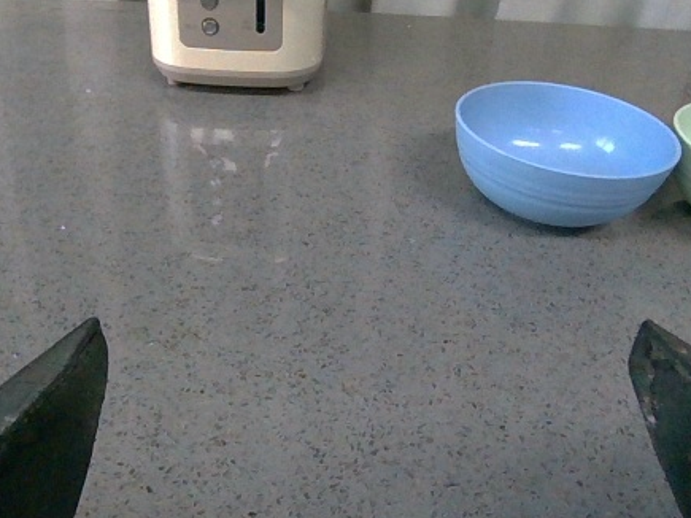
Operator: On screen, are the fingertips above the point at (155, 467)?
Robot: Yep.
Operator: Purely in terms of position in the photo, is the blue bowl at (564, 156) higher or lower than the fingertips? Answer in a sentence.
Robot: The blue bowl at (564, 156) is higher in the photo.
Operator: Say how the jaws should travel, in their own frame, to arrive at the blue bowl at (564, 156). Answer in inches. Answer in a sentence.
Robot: The TCP reaches the blue bowl at (564, 156) after a tool-frame translation of 6.9 in to the right, 4.7 in down and 12.8 in forward.
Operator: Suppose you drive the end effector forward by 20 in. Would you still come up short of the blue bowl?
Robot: nope
